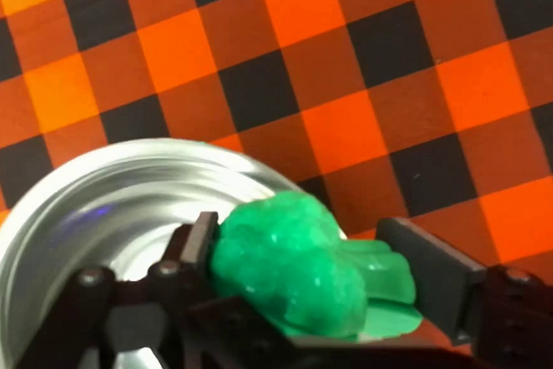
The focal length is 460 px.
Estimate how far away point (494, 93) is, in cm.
27.6
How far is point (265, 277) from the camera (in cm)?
14.0
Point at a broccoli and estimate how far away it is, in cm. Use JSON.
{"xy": [292, 264], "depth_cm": 14.0}
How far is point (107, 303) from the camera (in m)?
0.11
